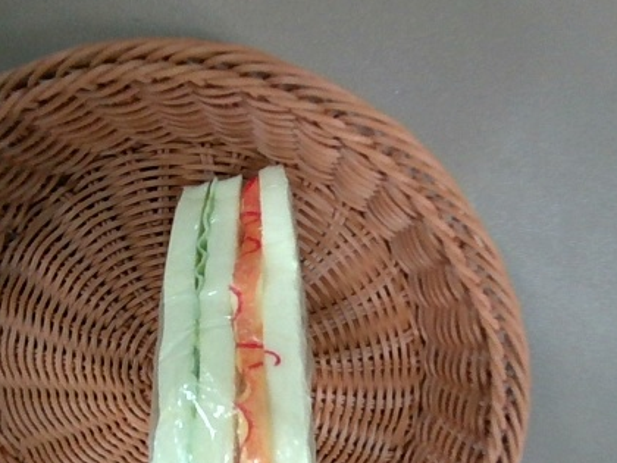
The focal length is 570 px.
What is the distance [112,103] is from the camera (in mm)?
235

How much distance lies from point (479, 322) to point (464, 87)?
11.0 cm

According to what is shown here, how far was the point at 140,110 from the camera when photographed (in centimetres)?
24.0

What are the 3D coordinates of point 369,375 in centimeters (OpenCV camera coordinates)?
(3.0, 7.0, 27.1)

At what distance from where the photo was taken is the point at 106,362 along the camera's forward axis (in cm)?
28.0

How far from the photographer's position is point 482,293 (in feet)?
0.71

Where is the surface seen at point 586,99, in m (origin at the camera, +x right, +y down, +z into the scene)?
(0.129, -0.061, 0.263)

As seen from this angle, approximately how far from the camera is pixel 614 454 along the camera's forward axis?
28.6 cm

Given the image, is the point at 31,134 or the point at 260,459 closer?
the point at 260,459

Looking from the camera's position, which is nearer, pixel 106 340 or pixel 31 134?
pixel 31 134

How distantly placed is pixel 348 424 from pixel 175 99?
0.17m

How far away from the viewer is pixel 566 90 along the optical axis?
263mm

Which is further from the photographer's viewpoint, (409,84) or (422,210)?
(409,84)

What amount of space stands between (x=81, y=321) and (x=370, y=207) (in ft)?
0.49

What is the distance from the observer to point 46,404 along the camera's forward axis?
284 millimetres

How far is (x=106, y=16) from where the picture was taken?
0.883ft

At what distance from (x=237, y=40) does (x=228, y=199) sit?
0.278ft

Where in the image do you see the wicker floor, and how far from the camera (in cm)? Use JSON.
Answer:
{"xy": [33, 316], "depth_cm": 27.9}

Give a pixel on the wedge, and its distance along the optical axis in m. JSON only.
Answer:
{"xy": [226, 387], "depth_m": 0.178}
